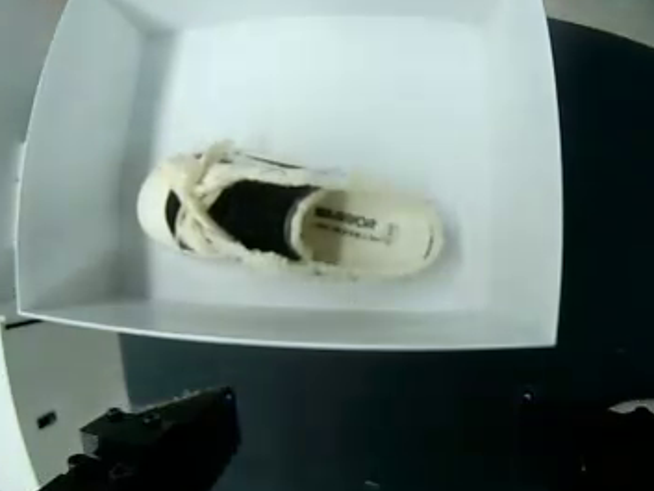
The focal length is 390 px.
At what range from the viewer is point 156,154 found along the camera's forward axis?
36.8cm

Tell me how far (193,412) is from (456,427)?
31.7 centimetres

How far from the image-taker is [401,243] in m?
0.304

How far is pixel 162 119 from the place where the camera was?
36.9 centimetres

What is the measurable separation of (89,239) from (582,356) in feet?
1.616

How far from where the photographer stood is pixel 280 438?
346 mm

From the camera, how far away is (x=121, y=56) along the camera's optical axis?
340 millimetres

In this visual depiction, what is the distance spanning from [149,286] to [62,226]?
0.365ft

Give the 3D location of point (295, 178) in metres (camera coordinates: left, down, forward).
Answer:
(0.024, -0.050, 0.290)

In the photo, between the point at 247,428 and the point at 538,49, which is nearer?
the point at 538,49

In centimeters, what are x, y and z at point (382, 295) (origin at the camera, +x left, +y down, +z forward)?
(-4.8, 4.4, 33.9)

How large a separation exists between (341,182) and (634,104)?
341 mm

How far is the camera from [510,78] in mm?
264

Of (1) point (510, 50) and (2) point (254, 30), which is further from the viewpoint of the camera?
(2) point (254, 30)

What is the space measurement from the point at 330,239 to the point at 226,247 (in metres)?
0.091

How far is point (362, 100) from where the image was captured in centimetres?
34.5

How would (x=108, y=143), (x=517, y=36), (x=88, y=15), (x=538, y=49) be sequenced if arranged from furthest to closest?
(x=108, y=143) → (x=88, y=15) → (x=517, y=36) → (x=538, y=49)

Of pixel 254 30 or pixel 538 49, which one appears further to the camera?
pixel 254 30

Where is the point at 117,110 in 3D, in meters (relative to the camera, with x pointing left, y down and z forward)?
(0.222, -0.141, 0.351)

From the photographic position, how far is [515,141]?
25.7cm

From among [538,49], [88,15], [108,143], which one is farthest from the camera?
[108,143]

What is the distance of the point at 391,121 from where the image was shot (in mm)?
342

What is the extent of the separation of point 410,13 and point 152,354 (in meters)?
0.427
